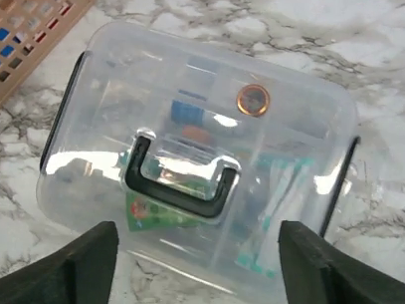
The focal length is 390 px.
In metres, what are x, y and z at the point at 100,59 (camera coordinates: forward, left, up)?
(0.314, 0.079, 0.072)

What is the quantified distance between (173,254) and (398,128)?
0.259 meters

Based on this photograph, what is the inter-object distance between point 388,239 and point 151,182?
9.58 inches

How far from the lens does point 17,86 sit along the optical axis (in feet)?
1.568

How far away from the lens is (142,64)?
1.013 ft

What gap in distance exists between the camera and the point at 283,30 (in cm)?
42.5

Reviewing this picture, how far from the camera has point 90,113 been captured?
31.0 centimetres

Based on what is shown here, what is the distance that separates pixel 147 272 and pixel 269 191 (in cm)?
20.3

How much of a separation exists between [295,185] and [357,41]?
214 mm

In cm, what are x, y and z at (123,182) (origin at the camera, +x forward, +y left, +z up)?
(29.8, 6.0, -2.3)

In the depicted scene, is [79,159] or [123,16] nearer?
[79,159]

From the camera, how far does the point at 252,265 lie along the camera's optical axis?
272 mm

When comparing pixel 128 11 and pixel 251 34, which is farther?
pixel 128 11

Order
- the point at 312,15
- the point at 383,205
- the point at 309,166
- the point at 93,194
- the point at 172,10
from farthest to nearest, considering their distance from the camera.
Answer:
1. the point at 172,10
2. the point at 312,15
3. the point at 383,205
4. the point at 93,194
5. the point at 309,166

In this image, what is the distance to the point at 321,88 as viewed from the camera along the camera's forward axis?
0.919 ft

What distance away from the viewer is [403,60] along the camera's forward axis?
1.297 ft

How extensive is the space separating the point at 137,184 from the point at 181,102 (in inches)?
2.77

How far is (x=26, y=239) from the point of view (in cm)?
45.0

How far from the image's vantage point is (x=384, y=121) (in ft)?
1.280

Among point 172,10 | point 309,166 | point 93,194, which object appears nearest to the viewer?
point 309,166

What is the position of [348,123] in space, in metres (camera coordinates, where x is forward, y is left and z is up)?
(0.271, -0.102, 0.020)

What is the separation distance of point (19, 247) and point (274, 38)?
1.218 feet

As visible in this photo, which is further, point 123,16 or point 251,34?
point 123,16
